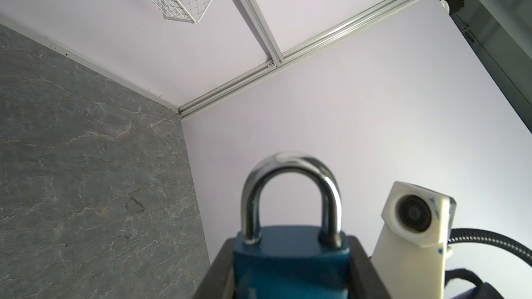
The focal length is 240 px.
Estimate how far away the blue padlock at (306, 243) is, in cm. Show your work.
Real size ~ 3.7 cm
Edges: (234, 243), (348, 243)
Size in pixels = 348 - 234 = 114 px
Depth = focal length * real size / size in pixels = 240 * 3.7 / 114 = 7.8 cm
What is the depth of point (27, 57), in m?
0.427
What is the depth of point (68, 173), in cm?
41.3
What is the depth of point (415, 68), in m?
0.760
